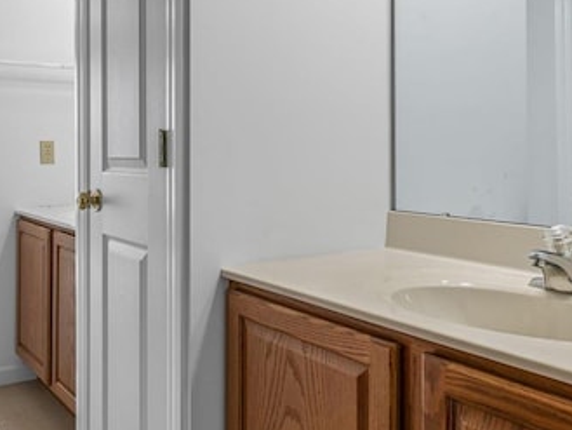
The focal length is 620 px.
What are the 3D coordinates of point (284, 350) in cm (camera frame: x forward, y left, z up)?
(125, 1, -26)

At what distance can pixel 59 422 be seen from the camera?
7.99ft

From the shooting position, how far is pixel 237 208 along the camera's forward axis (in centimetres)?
143

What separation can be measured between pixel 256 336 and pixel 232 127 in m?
0.46

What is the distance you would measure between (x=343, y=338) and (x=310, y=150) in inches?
22.4

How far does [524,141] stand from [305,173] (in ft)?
1.68

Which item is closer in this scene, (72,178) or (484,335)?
(484,335)

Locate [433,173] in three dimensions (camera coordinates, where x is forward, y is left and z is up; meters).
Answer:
(1.70, -0.38, 0.11)

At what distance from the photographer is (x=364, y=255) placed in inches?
63.8

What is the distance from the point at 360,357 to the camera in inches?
42.6

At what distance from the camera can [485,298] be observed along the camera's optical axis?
132 cm

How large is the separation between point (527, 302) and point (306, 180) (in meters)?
0.54

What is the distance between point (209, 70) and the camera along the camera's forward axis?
1.36 m

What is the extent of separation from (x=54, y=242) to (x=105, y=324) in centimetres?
78

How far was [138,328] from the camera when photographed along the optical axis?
155 centimetres

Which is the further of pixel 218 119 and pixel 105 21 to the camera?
pixel 105 21

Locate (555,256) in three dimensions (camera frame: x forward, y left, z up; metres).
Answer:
(1.23, -0.48, -0.07)

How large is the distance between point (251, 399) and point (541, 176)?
0.82 m

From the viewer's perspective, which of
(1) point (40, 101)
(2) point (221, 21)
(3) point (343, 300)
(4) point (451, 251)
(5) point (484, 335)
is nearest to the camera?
(5) point (484, 335)

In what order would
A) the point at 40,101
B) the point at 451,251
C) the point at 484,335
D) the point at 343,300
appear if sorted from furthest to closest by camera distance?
1. the point at 40,101
2. the point at 451,251
3. the point at 343,300
4. the point at 484,335

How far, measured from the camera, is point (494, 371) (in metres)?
0.91

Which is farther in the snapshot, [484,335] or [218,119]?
[218,119]

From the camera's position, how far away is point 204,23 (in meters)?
1.34
